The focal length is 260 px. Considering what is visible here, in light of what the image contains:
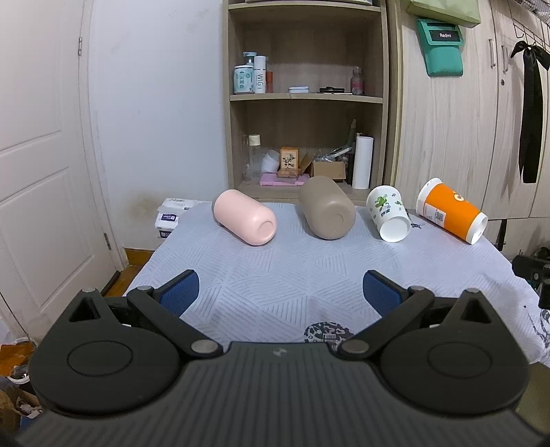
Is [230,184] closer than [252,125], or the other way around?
[230,184]

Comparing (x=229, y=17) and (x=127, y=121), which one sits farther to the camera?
(x=127, y=121)

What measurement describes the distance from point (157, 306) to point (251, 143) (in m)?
0.85

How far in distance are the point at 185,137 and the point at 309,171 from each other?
0.60 meters

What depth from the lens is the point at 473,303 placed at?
71 mm

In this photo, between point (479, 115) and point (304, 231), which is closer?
point (304, 231)

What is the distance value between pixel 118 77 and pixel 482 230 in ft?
4.94

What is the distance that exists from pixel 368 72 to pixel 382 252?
706 mm

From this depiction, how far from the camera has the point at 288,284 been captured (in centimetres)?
30.2

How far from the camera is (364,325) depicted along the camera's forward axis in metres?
0.24

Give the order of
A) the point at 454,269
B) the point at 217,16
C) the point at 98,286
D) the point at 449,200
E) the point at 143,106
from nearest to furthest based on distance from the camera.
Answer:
the point at 454,269, the point at 449,200, the point at 217,16, the point at 143,106, the point at 98,286

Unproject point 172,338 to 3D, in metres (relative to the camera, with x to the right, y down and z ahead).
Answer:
(-0.030, 0.036, 0.062)

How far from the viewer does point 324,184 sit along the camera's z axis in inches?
16.43

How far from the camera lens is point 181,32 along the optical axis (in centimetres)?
89.0

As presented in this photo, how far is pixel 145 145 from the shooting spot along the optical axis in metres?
1.12

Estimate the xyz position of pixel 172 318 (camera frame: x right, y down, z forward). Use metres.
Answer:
(-0.034, 0.034, 0.072)

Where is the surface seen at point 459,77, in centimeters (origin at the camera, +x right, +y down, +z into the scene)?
(54.4, -40.3, 54.3)

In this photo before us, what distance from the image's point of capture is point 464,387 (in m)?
0.04

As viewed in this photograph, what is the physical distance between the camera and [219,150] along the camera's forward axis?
1113 millimetres

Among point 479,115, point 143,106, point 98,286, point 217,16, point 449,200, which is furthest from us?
point 98,286

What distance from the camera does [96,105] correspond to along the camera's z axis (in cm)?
102.8

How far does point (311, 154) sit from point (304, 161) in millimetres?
64

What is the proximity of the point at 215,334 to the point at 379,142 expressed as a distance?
71.5cm
